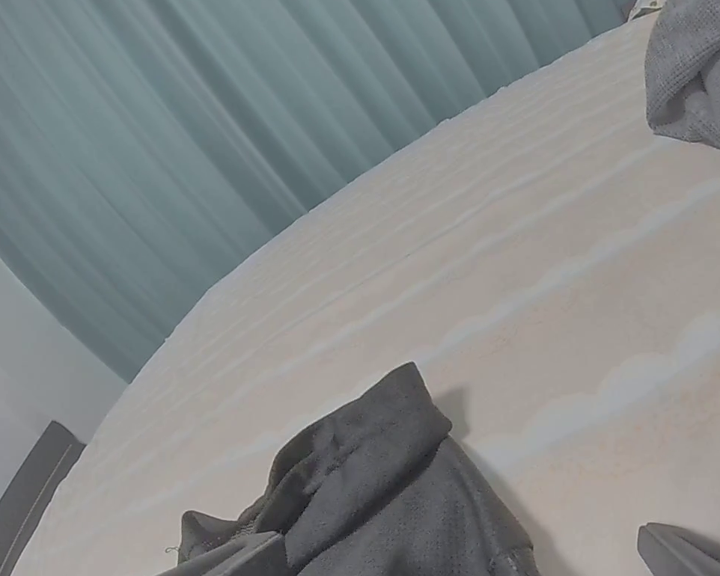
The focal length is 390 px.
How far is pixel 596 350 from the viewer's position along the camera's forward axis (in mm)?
121

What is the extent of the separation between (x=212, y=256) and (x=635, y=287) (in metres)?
1.754

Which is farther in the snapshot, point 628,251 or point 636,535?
point 628,251

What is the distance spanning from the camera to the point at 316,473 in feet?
0.495

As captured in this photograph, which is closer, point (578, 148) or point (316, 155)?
point (578, 148)

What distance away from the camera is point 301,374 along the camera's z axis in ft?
0.927

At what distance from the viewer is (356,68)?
1.245 meters

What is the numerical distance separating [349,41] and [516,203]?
1.218 m

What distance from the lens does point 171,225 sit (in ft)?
5.462

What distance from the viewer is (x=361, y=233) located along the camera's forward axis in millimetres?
496

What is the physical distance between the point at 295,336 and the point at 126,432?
498 mm

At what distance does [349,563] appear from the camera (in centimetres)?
11.6

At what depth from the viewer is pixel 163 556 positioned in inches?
8.63

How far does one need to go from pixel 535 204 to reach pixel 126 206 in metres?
1.850

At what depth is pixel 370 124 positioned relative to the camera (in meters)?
1.328

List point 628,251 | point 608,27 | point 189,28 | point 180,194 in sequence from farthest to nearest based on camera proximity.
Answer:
point 180,194, point 189,28, point 608,27, point 628,251

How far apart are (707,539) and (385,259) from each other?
1.039 ft

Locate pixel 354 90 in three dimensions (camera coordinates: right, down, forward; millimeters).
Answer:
(-39, -669, 1282)

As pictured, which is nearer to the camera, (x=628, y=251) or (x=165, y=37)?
(x=628, y=251)

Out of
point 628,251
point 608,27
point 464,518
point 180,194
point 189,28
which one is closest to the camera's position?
point 464,518

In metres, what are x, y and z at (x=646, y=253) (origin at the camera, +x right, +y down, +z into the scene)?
(0.122, -0.019, 0.139)

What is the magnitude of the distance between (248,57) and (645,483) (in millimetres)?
1562

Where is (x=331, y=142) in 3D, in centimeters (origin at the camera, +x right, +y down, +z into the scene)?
(-11.1, -51.8, 138.5)
